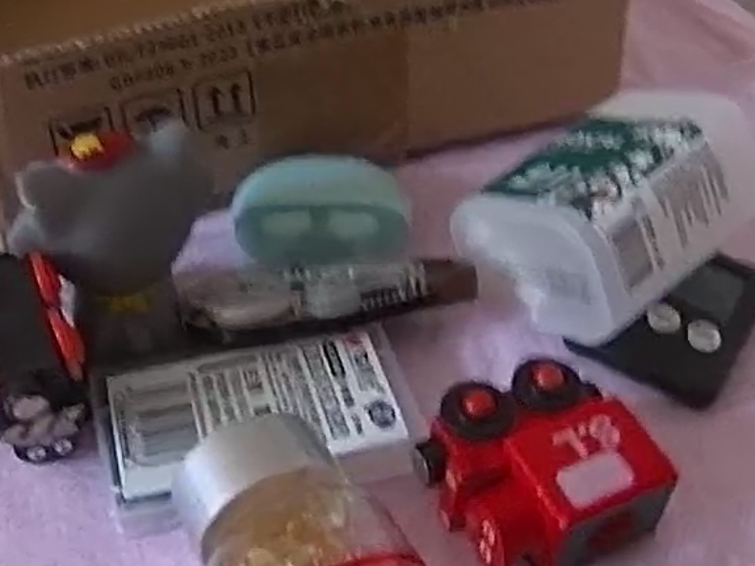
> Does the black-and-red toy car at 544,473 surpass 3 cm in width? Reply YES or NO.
YES
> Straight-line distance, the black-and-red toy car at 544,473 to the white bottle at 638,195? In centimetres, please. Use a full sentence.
The vector from the black-and-red toy car at 544,473 to the white bottle at 638,195 has a length of 8.4 cm.
